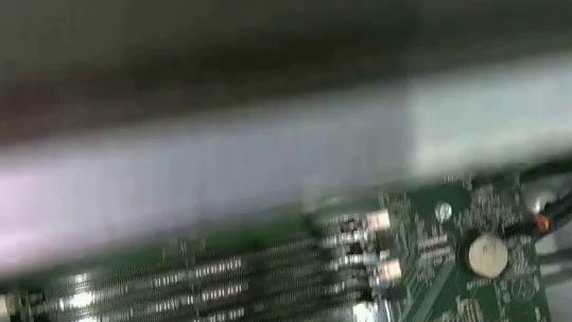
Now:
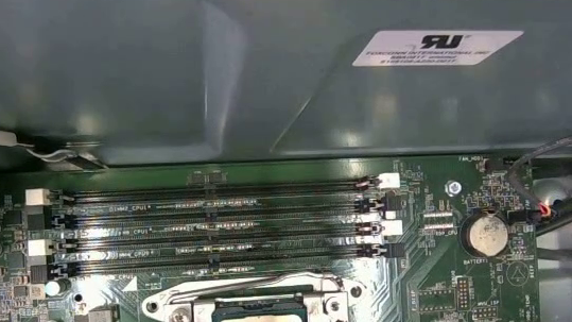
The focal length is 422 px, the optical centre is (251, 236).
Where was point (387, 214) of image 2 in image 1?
[381, 254]
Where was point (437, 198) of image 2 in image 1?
[429, 224]
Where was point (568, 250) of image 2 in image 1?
[567, 250]
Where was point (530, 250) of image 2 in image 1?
[531, 262]
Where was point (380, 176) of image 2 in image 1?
[367, 216]
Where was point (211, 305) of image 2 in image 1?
out of view
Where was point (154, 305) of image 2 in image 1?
out of view
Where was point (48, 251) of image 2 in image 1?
out of view
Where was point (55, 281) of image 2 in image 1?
out of view
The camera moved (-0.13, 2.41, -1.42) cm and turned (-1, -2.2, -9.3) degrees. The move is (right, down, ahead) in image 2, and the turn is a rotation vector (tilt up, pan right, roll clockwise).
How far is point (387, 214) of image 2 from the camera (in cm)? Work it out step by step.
Match in image 1: (381, 254)
Lens distortion: small
Without the rotation = (381, 254) rotated by (1, 2.2, 9.3) degrees = (395, 269)
Shift in y = 269 - 214 = 55 px
Pixels from centre = 269 - 236 = 33 px
Depth = (focal length * move down - pixels from centre * move ahead) / shift = (422 * 2.41 - 33 * (-1.42)) / 55 = (1017.02 - (-46.86)) / 55 = 1063.88 / 55 = 19.3 cm
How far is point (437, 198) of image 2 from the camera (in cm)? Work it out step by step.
Match in image 1: (429, 224)
Lens distortion: small
Without the rotation = (429, 224) rotated by (1, 2.2, 9.3) degrees = (449, 247)
Shift in y = 247 - 198 = 49 px
Pixels from centre = 247 - 236 = 11 px
Depth = (focal length * move down - pixels from centre * move ahead) / shift = (422 * 2.41 - 11 * (-1.42)) / 49 = (1017.02 - (-15.62)) / 49 = 1032.64 / 49 = 21.1 cm
